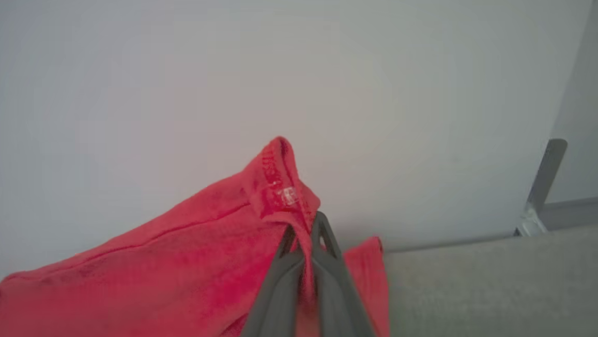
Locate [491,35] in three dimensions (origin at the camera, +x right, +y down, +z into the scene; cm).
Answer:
(17.9, -12.4, 23.9)

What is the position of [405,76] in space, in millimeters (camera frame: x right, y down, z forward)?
(111, -95, 270)

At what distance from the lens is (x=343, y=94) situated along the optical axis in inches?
11.43

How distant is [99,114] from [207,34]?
183mm

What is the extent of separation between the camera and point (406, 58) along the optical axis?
258 millimetres

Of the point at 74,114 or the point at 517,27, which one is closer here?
the point at 517,27

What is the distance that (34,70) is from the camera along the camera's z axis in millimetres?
289

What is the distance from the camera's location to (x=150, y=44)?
0.878ft

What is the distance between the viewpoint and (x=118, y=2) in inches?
9.67

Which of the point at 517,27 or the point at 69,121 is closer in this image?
the point at 517,27

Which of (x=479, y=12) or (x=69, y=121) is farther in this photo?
(x=69, y=121)

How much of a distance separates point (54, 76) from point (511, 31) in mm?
479

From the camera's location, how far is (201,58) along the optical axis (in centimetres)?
27.5

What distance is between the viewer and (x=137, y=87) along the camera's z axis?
29.8 centimetres

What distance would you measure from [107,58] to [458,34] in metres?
0.35

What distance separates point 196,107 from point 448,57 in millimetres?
278

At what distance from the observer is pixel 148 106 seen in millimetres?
314

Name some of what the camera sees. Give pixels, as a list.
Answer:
- garment [182,258]
